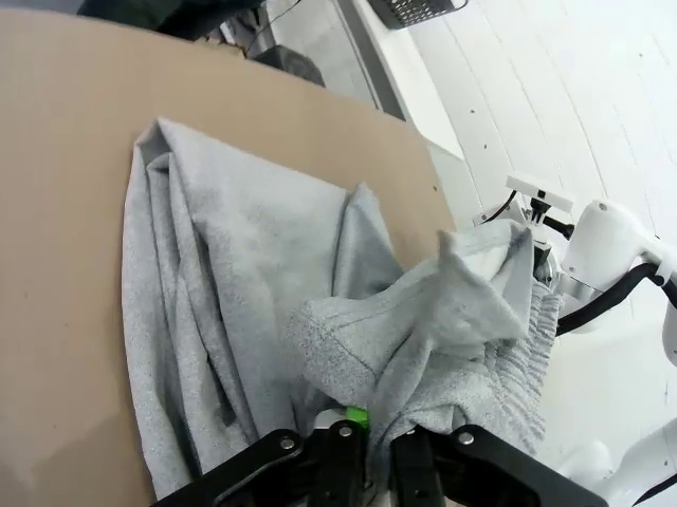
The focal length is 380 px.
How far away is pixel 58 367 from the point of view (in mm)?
126

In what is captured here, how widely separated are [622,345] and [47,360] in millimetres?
2000

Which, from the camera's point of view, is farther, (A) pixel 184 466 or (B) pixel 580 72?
(B) pixel 580 72

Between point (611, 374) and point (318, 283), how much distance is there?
1861 millimetres

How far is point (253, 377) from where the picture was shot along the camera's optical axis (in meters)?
0.19

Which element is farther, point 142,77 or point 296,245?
point 296,245

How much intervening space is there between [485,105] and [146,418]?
179.8cm

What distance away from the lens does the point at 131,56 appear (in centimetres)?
20.0

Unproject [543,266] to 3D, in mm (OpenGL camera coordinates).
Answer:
(217, -9, -363)

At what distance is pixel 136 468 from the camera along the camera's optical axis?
140mm

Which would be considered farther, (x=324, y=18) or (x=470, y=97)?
(x=324, y=18)

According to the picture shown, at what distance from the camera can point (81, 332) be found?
0.14m

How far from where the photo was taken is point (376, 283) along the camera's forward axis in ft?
1.14

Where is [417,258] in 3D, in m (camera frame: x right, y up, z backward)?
(0.110, 0.000, -0.512)

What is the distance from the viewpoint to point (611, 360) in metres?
1.45

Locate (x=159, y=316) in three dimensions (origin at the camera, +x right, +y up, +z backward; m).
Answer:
(-0.089, -0.029, -0.176)

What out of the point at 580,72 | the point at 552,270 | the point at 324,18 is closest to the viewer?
the point at 552,270

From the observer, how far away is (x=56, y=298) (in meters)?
0.14

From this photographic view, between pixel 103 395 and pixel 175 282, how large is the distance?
7.1cm

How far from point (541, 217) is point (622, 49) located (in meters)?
1.65

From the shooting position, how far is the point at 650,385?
4.420 ft

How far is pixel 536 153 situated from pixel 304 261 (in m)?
1.62

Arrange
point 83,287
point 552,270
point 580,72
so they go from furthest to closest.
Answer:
point 580,72
point 552,270
point 83,287
